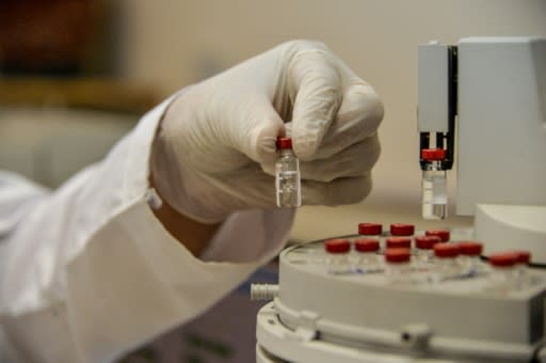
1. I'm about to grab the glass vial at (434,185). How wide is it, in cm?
1.1 centimetres
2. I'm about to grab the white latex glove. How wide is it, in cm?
8.1 centimetres
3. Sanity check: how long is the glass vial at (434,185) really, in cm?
3.1 centimetres
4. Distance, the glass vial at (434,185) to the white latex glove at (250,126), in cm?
10.1 centimetres
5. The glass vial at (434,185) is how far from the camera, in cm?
51.0 centimetres
